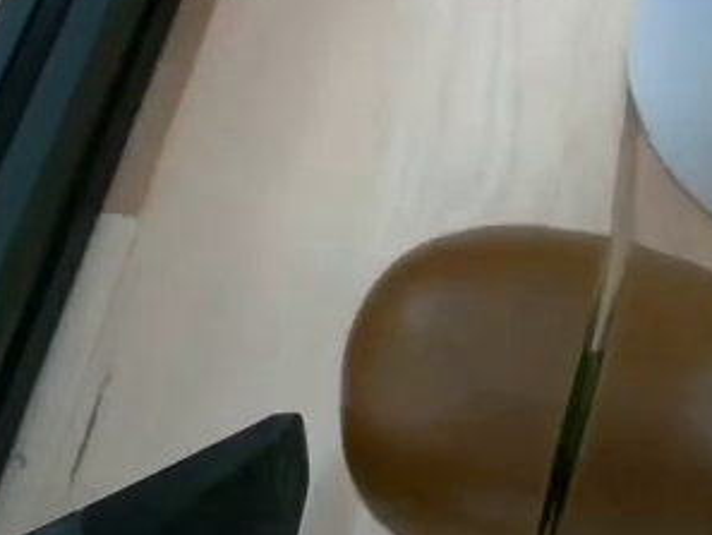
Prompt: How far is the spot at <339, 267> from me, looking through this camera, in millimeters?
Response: approx. 145mm

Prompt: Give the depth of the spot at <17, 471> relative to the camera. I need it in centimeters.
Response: approx. 13.8cm

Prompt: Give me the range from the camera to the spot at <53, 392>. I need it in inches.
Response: approx. 5.6in

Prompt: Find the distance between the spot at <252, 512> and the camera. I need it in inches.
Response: approx. 3.6in

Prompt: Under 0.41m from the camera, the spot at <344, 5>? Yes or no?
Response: yes

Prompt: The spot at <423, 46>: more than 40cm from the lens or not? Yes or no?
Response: no

